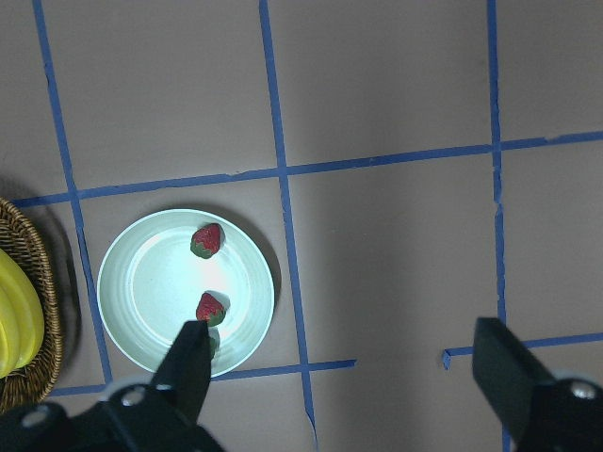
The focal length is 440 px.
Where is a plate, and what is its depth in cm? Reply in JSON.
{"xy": [141, 282], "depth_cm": 50.4}
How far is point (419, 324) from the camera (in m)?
0.519
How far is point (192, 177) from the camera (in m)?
0.490
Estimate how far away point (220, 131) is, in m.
0.482
